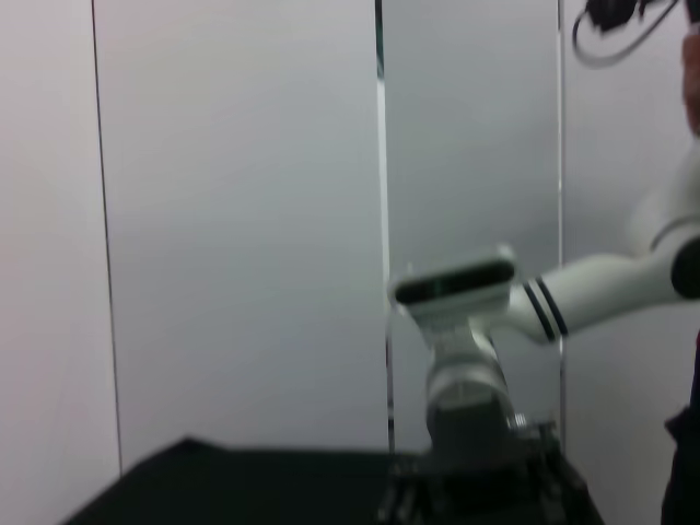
1. Depth reading at pixel [105, 216]?
1. 0.923 meters
2. 1.773 meters
1
2. Given 0.6 meters, is the tablecloth near [220, 481] nearer the camera than that?
1. No
2. Yes
1
3. Taking depth into account, what's the distance between pixel [502, 213] and the tablecloth near [220, 481]?
1. 0.423 meters
2. 0.883 meters
2
4. Which object lies further away from the lens, pixel [324, 102] or pixel [502, 213]?
1. pixel [324, 102]
2. pixel [502, 213]
2
